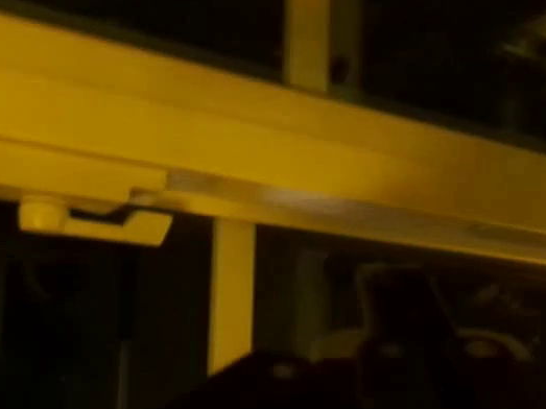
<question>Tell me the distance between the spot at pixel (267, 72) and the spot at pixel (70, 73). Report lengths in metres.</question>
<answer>0.077 m</answer>
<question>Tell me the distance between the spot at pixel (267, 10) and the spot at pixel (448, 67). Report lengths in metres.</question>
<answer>0.094 m</answer>
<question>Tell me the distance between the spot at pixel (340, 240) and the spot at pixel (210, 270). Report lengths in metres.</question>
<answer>0.060 m</answer>
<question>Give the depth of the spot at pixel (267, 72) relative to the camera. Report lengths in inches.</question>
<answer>10.3 in</answer>
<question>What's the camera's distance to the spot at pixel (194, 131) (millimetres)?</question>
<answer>226 mm</answer>
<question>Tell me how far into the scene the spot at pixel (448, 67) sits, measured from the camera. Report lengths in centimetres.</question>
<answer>32.4 cm</answer>
